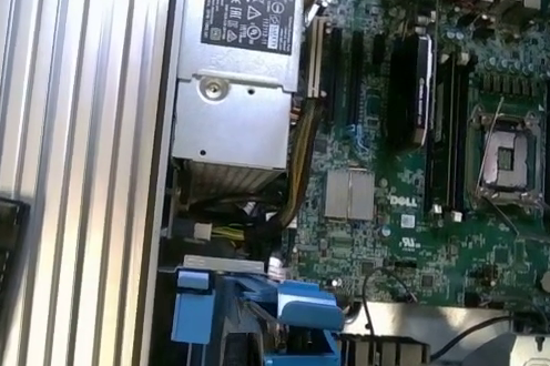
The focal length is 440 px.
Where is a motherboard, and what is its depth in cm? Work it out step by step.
Pixel: (449, 214)
Opposite edges: (431, 304), (454, 0)
Size in the image = √((454 − 431)² + (304 − 0)²) = 305 px
True size ≈ 29.0 cm
Depth = focal length × true size ÷ size in the image = 440 × 29.0 ÷ 305 = 41.8 cm
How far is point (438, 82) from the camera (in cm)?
40.0
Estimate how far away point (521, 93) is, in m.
0.421
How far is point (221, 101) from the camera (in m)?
0.237
